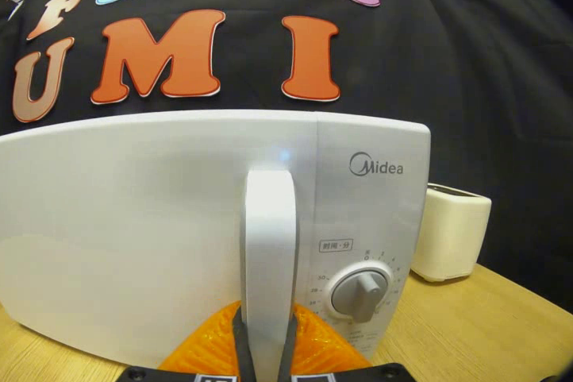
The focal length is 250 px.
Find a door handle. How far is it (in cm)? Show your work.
Pixel: (269, 256)
Edge pixels: (240, 274), (294, 274)
Apparent span = 294 - 240 = 54 px
Physical span: about 2.3 cm
Depth = focal length * physical span / apparent span = 250 * 2.3 / 54 = 10.6 cm
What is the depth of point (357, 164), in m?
0.120
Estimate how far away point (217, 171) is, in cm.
11.9
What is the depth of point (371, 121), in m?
0.116
